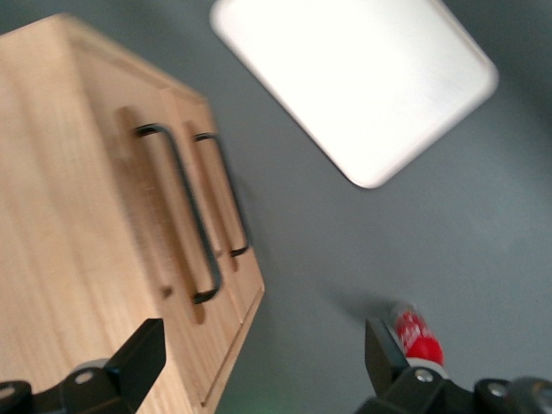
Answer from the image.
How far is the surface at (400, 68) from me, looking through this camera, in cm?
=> 52.7
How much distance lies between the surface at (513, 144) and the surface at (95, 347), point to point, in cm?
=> 60.7
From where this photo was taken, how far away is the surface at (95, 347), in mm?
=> 269
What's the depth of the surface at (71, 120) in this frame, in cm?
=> 24.9
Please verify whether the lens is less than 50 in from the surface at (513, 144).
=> yes
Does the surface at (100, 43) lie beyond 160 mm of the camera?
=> yes
